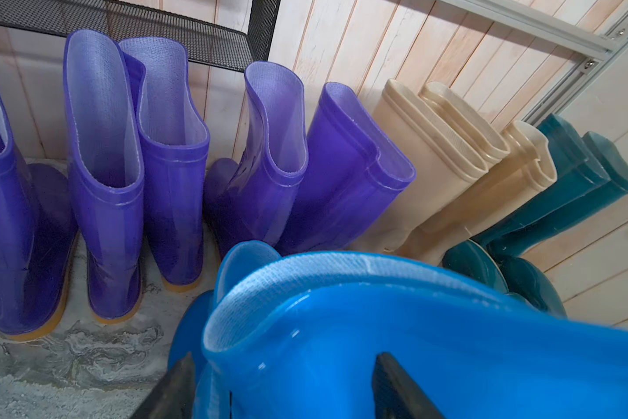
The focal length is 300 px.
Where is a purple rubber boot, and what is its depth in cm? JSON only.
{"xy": [102, 200], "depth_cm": 18.0}
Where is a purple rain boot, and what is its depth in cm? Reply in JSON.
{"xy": [166, 166], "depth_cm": 21.6}
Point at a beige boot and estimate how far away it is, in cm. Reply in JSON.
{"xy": [451, 166], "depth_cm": 32.7}
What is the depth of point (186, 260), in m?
0.35
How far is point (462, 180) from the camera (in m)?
0.33
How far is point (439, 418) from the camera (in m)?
0.07
